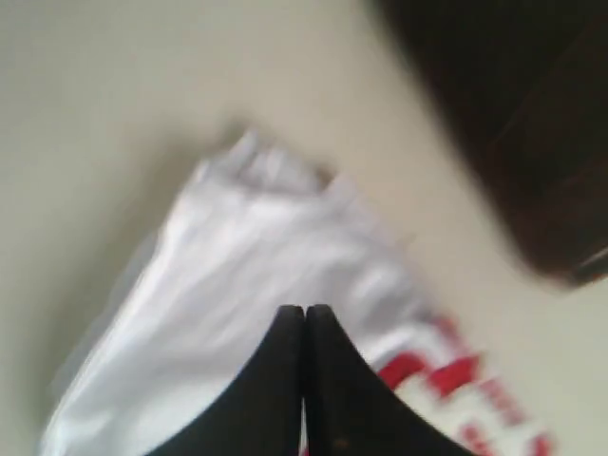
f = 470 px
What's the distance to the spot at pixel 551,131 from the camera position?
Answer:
Roughly 245mm from the viewpoint.
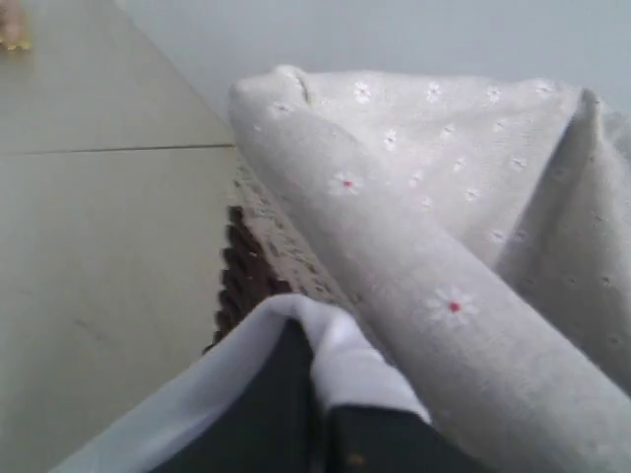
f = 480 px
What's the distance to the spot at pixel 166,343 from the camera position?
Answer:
Roughly 526mm from the viewpoint.
